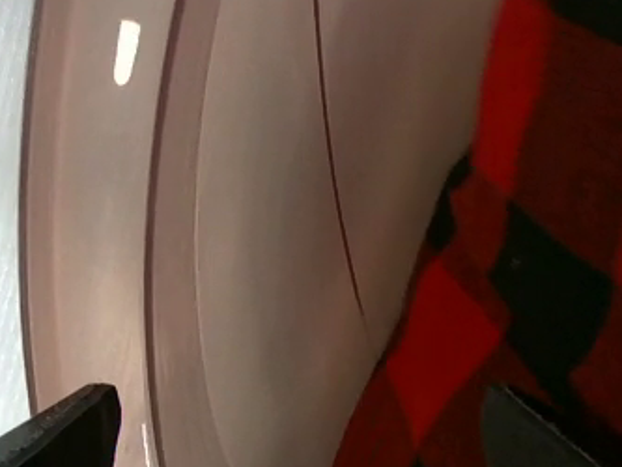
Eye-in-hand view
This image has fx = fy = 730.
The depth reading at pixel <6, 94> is 21.0 cm.
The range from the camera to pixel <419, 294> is 20.0 cm.
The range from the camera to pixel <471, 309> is 17.8 cm.
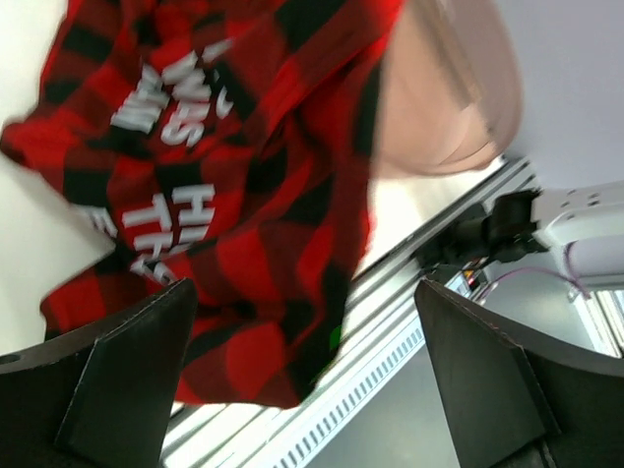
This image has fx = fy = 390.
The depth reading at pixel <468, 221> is 59.8 cm.
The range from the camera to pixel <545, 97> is 71.9 cm.
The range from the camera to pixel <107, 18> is 38.7 cm.
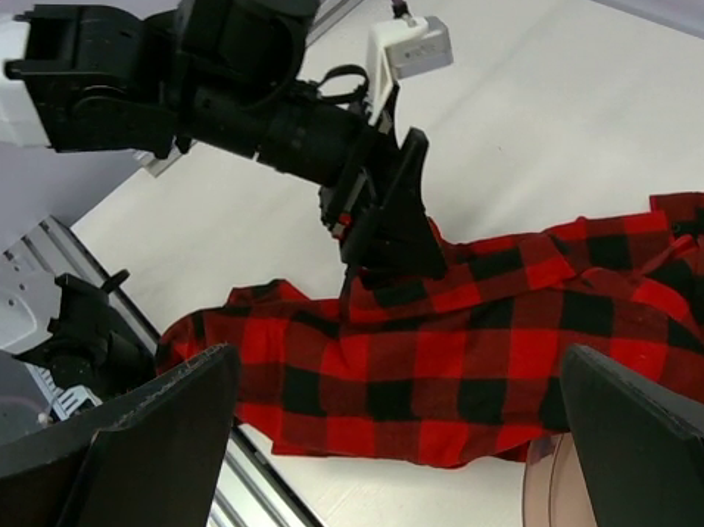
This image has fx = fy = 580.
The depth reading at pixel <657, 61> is 67.7 cm.
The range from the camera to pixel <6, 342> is 52.3 cm.
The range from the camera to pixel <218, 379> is 13.8 cm.
